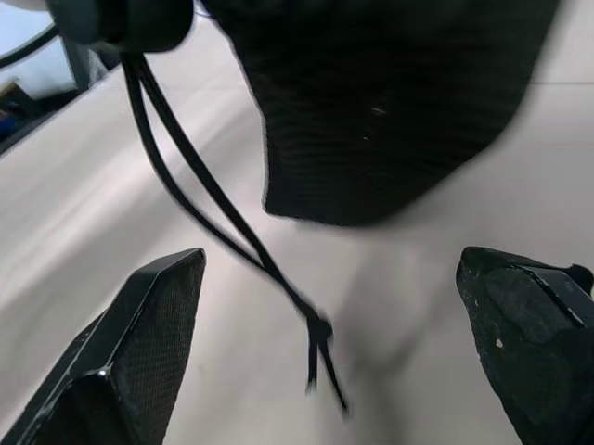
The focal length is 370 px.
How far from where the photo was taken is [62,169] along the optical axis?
15.05 inches

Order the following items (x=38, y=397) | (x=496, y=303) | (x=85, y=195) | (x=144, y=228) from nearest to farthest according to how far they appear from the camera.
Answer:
(x=38, y=397), (x=496, y=303), (x=144, y=228), (x=85, y=195)

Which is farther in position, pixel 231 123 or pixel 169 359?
pixel 231 123

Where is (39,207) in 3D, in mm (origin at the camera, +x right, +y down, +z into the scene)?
(-241, -17, 339)

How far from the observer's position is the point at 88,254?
248mm

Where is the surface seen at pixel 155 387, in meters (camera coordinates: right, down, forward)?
(-0.026, 0.030, 0.066)

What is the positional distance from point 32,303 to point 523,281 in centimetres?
27.4

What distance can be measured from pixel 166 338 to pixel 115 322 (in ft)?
0.043

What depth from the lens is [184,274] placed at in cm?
8.5

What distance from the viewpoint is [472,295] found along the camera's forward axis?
0.289 ft

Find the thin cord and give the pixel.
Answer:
[233, 233]

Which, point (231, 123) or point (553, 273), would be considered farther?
point (231, 123)

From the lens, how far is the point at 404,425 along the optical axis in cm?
9.3

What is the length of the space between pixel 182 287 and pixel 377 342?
6.5cm

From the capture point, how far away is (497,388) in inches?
3.08

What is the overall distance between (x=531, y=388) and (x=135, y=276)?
80mm

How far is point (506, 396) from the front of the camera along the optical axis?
0.075 m

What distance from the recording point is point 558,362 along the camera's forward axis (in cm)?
6.3
